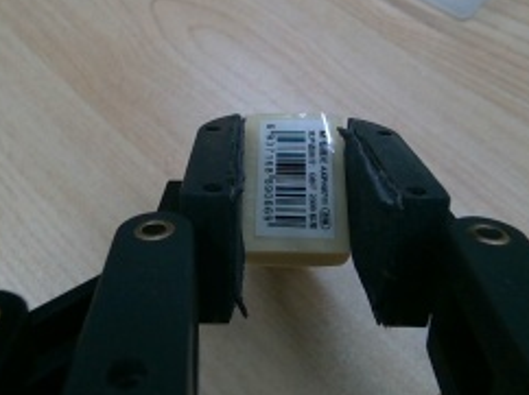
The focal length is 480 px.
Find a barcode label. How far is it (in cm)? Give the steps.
Position in the image: (296, 140)
Opposite edges: (259, 177), (333, 177)
Size in the image = 333 − 259 = 74 px
Real size ≈ 1.5 cm
Distance = focal length × real size ÷ size in the image = 480 × 1.5 ÷ 74 = 9.7 cm
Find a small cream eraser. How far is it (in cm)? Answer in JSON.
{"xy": [296, 217], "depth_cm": 9.2}
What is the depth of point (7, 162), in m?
0.141
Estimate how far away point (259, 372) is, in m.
0.111
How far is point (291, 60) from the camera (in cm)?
16.4
